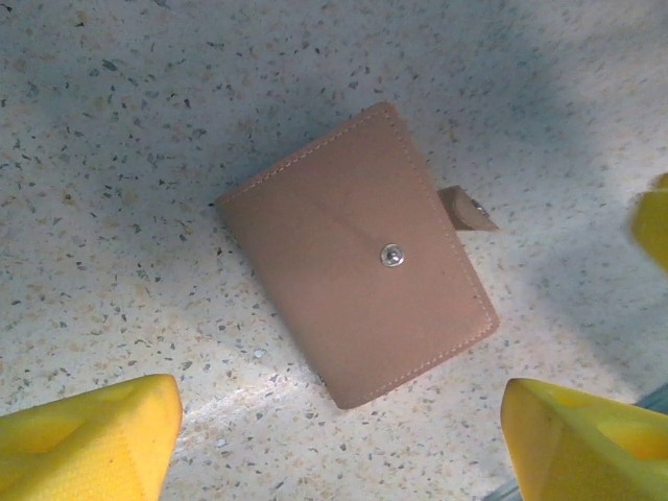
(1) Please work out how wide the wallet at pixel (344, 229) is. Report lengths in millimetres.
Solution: 87 millimetres, roughly.
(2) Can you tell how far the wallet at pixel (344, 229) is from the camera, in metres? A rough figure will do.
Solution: Close to 0.16 metres.
